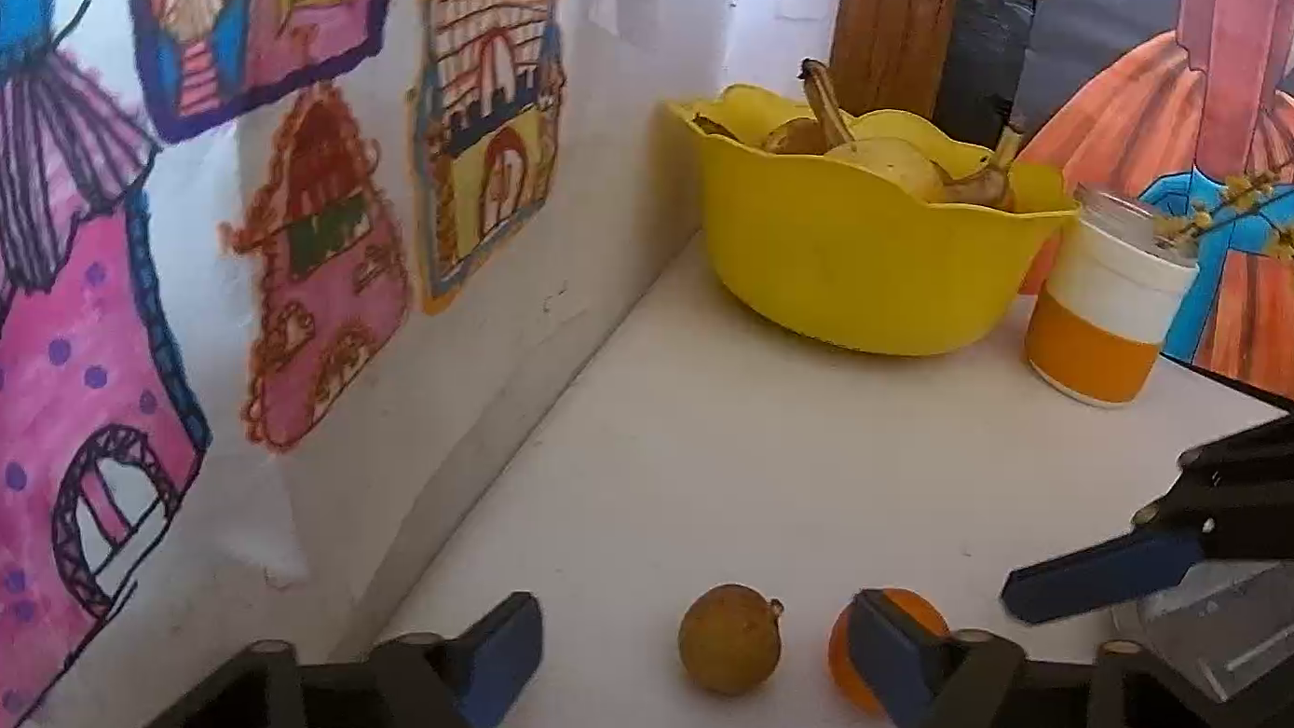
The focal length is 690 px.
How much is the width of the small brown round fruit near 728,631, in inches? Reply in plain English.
The real-world width of the small brown round fruit near 728,631 is close to 1.0 inches.
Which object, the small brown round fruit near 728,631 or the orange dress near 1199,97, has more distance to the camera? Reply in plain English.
Between the small brown round fruit near 728,631 and the orange dress near 1199,97, the one lying at greater depth is the orange dress.
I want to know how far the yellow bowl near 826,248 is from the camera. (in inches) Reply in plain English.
The yellow bowl near 826,248 appears at a camera distance of 10.8 inches.
